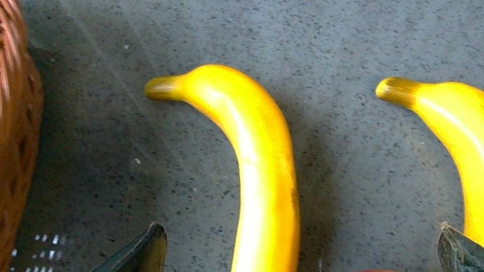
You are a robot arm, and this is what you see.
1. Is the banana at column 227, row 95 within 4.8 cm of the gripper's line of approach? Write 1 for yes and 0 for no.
1
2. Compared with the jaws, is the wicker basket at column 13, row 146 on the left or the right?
left
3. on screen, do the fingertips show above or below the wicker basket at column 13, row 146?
below
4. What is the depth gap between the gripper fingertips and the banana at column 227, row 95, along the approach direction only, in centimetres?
approximately 12 cm
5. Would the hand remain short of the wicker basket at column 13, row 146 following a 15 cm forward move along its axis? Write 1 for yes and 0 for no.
0
